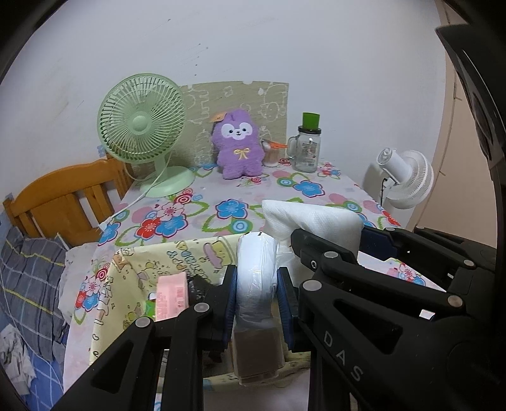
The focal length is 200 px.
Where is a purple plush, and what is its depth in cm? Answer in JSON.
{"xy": [238, 144], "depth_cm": 52.7}
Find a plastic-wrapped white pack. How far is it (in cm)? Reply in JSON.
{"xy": [255, 278], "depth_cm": 10.8}
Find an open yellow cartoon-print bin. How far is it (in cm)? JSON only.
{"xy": [177, 253], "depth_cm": 21.4}
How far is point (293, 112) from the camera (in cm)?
61.3
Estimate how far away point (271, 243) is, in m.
0.12
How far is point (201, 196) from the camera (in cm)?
48.7
